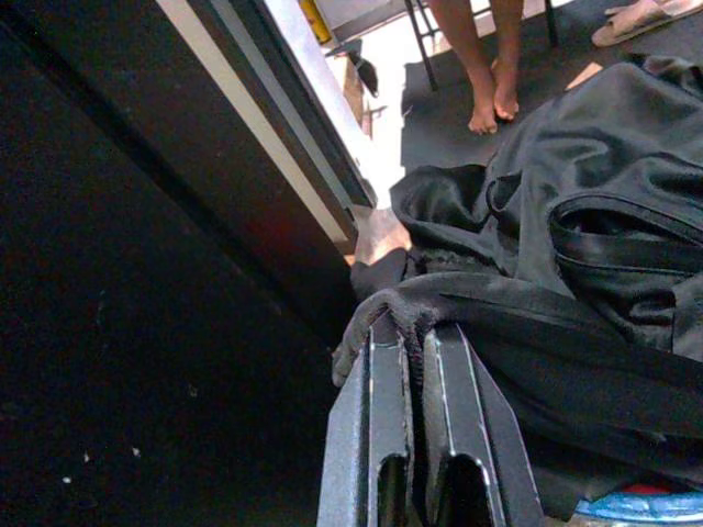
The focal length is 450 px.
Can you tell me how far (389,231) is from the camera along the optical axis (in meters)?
1.193

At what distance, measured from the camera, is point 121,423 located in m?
0.159

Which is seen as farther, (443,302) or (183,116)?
(183,116)

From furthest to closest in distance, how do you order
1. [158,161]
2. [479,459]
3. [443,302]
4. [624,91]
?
1. [624,91]
2. [158,161]
3. [443,302]
4. [479,459]

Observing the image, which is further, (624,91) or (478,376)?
(624,91)

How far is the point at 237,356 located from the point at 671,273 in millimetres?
241

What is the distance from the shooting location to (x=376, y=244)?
118.0 cm

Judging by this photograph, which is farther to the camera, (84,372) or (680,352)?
(680,352)

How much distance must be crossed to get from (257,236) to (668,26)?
59.50 inches

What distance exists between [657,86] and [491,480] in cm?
34.8

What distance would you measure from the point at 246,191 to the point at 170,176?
0.067 m

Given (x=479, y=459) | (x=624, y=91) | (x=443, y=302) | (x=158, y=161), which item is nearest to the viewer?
(x=479, y=459)

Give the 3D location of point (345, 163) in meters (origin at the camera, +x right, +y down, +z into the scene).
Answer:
(-0.023, -0.266, 1.165)

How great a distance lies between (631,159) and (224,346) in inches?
10.90

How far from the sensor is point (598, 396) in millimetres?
110

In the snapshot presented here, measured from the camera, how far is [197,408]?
19.0 cm

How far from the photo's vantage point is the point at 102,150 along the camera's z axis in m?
0.176

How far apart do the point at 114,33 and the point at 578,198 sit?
27.4cm

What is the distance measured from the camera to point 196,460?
0.603 ft

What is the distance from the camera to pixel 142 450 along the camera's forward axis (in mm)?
163

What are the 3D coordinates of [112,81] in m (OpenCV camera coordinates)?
(-0.120, -0.091, 0.221)

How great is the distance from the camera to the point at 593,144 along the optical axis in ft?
1.017

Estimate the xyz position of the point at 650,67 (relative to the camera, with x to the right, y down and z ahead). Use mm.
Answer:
(215, -144, 324)
